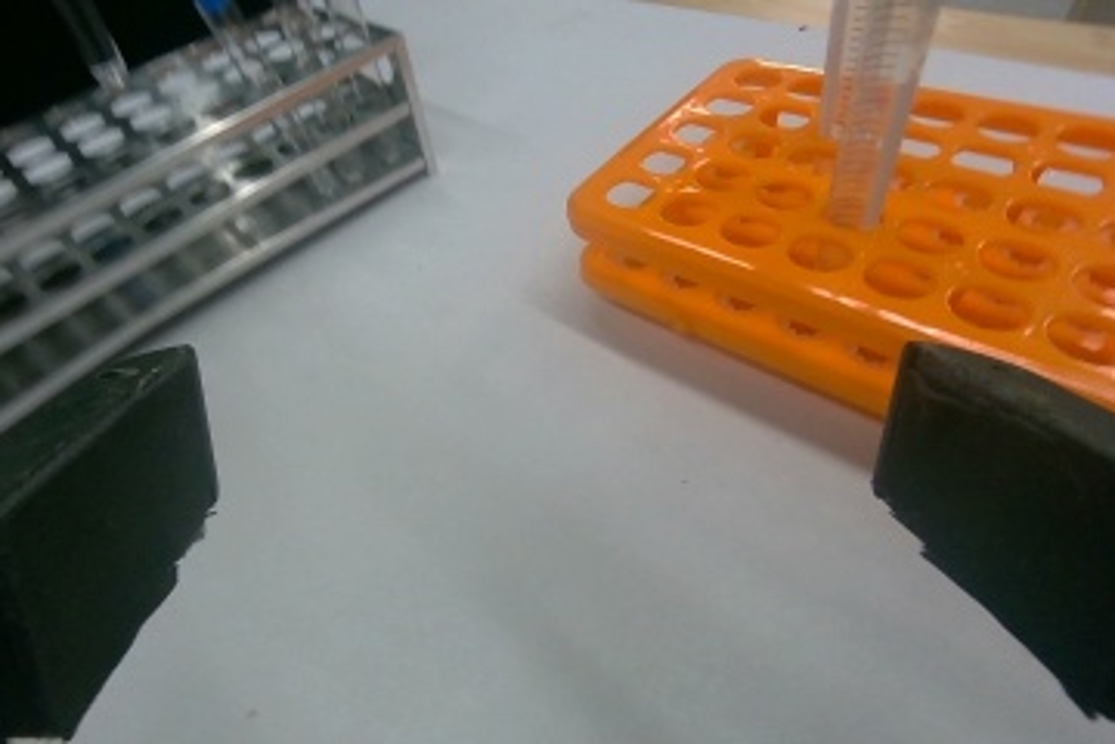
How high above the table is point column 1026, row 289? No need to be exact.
0.05 meters
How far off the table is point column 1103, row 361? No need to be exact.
0.05 meters
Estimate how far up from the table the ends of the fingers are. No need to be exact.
0.10 meters
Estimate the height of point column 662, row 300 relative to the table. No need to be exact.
0.02 meters
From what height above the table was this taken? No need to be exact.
0.19 meters
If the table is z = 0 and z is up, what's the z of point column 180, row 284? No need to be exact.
0.02 meters
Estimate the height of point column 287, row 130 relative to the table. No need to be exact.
0.05 meters
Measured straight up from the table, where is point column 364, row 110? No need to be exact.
0.04 meters
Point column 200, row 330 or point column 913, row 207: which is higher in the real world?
point column 913, row 207
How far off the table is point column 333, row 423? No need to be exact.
0.00 meters
